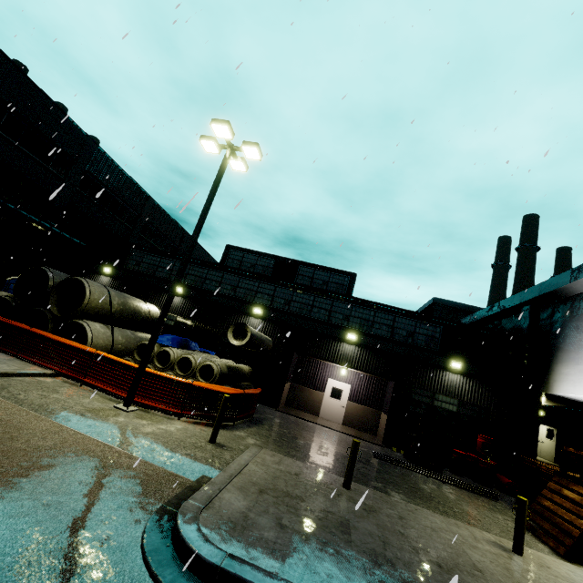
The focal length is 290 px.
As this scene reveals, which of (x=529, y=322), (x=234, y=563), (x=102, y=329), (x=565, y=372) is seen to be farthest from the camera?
(x=529, y=322)

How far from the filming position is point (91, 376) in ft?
32.7

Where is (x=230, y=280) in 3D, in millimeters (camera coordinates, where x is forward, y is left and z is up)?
(20125, 4245, 786)

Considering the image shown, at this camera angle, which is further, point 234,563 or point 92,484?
point 92,484

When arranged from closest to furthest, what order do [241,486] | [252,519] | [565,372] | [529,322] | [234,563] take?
1. [234,563]
2. [252,519]
3. [241,486]
4. [565,372]
5. [529,322]

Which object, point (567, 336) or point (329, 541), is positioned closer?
point (329, 541)

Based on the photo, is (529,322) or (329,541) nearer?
(329,541)

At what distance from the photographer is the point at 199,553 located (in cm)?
377

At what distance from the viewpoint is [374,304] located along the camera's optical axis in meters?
18.0

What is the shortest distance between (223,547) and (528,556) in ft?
25.0

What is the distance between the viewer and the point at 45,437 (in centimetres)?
609

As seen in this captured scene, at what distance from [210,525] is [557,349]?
1823cm

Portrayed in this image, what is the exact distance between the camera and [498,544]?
23.1 feet

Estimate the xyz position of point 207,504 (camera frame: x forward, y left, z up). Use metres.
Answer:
(4.95, 1.43, -3.61)

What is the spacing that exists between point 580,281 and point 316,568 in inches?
651

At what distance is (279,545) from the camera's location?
4461 millimetres

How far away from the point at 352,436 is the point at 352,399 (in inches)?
120

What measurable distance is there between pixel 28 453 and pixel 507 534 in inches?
475

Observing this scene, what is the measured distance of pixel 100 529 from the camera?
4059 millimetres

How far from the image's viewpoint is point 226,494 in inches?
216

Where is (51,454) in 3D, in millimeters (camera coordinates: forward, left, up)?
(5555, 4574, -3098)

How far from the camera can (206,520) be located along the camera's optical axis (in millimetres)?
4520

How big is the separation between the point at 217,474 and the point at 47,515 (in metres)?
3.21
